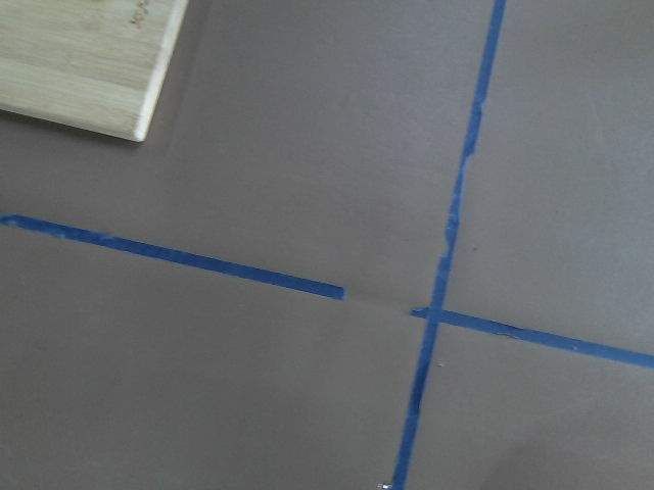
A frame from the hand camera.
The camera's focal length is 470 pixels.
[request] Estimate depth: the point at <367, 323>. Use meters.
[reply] About 0.366 m
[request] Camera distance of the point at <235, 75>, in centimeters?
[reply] About 38.6 cm
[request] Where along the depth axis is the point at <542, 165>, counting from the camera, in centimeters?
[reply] About 38.5 cm
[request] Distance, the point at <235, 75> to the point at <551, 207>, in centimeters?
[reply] About 27.8 cm
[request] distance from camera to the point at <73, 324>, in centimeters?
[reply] About 35.9 cm
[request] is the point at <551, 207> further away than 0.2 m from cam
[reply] Yep
